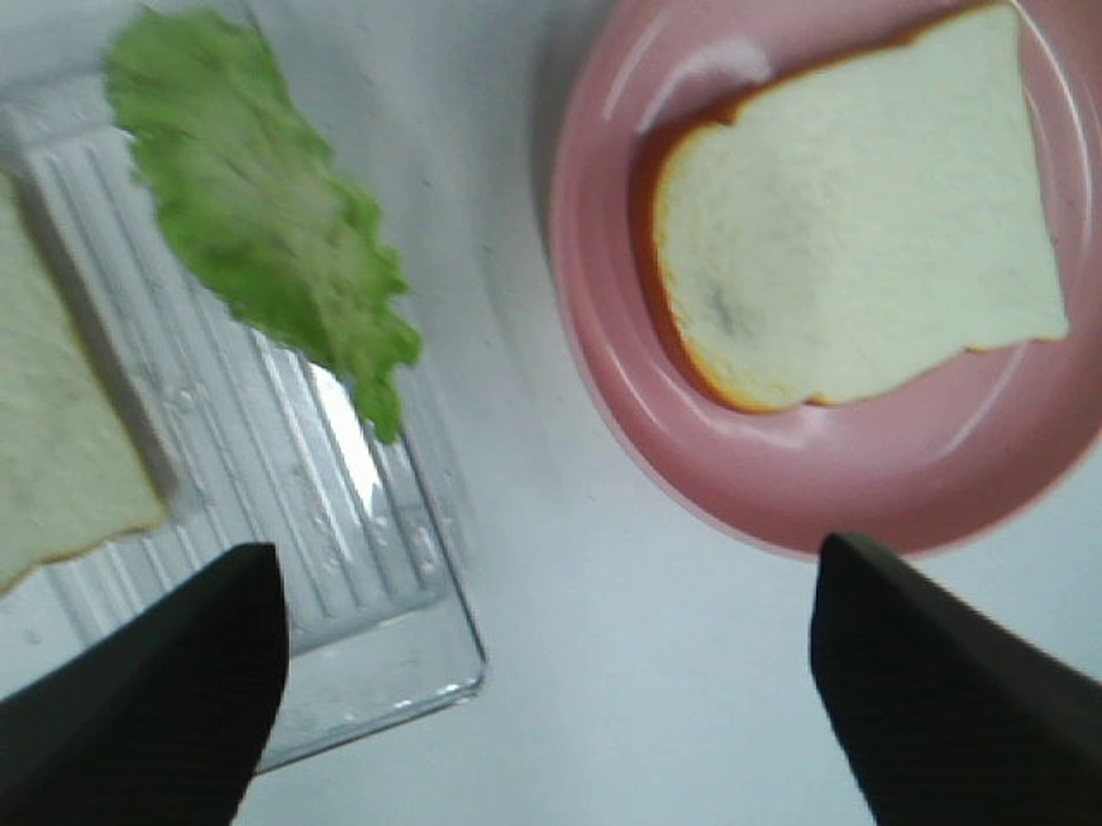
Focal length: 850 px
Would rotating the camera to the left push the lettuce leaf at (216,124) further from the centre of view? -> No.
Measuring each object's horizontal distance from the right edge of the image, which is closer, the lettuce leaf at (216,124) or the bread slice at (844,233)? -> The bread slice.
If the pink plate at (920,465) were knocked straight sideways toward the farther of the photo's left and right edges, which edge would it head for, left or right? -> Left.
